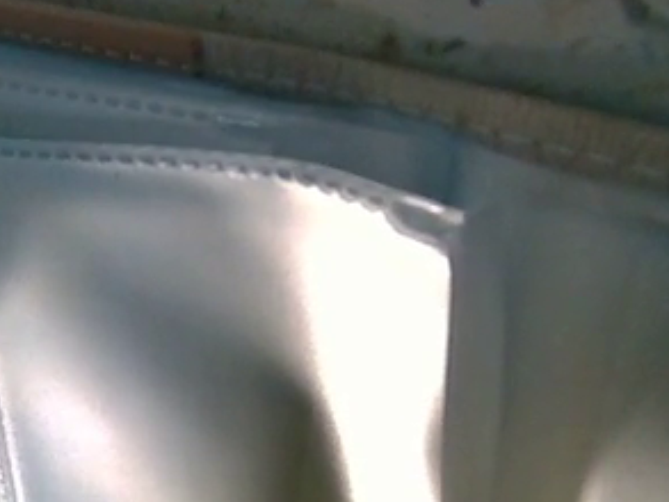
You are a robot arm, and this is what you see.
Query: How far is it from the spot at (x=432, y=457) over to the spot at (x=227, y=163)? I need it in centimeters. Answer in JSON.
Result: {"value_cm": 2.9}
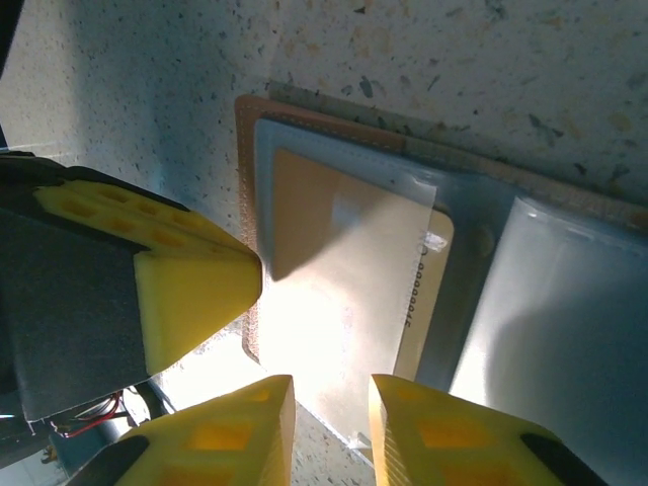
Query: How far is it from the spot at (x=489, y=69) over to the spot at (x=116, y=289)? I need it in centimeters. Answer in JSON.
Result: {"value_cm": 9.4}
